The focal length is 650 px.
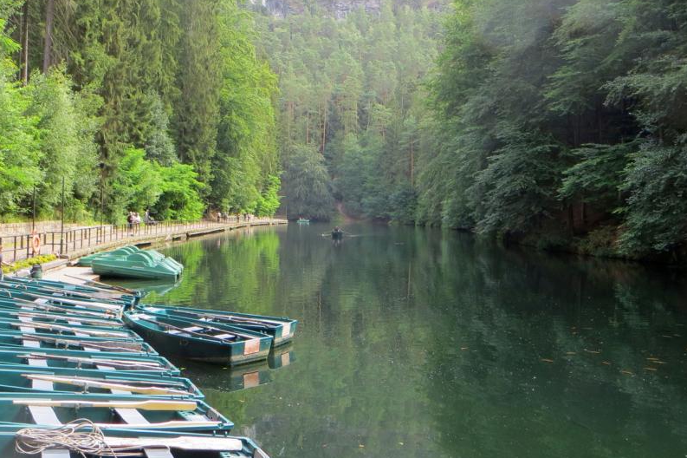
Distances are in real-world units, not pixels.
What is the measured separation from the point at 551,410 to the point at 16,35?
35508 mm

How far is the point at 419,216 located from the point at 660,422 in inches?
2562

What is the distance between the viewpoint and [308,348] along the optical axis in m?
13.0

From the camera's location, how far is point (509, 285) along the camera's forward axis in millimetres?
22600

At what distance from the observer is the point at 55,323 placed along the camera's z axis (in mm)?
11163

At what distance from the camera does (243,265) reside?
2730 cm

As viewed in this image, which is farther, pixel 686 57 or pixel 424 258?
pixel 424 258

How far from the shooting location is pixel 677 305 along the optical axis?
1788cm

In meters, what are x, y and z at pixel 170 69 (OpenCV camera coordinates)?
(-13.36, -12.25, 49.60)

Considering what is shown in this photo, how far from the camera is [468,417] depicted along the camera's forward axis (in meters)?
9.01

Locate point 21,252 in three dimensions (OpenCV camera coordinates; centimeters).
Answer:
(-1210, 90, 2385)

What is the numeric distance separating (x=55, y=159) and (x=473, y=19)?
77.7 ft

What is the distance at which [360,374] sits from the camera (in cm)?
1110

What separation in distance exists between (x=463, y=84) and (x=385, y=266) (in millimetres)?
16825

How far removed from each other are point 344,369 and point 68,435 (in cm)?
662

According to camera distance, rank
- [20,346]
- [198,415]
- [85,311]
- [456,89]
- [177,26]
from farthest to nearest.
[177,26] → [456,89] → [85,311] → [20,346] → [198,415]

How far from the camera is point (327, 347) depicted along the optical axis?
1312 centimetres

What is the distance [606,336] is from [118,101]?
34.6m

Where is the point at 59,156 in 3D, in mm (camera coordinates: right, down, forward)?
(-13199, -3360, 29605)

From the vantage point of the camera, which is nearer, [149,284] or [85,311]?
[85,311]

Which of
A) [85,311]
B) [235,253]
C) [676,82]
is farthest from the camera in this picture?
[235,253]

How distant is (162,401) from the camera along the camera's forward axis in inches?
265
